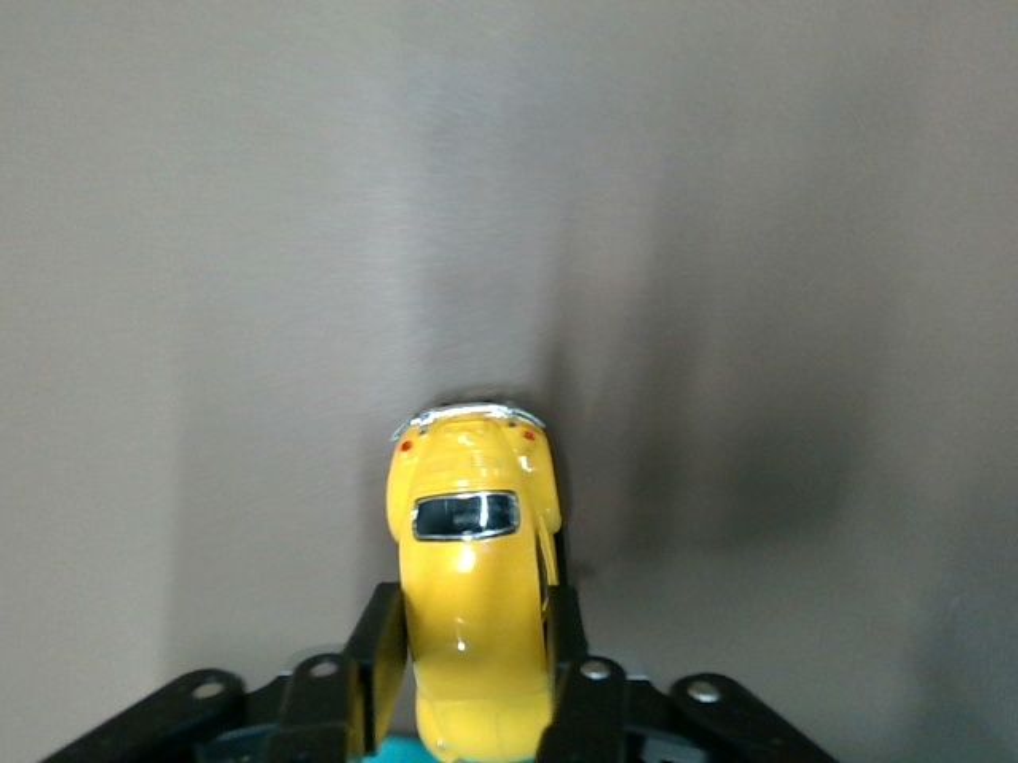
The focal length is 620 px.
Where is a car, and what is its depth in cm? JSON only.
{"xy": [471, 493], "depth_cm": 14.9}
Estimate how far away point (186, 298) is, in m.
0.178
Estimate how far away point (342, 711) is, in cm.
10.0
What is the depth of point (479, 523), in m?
0.148
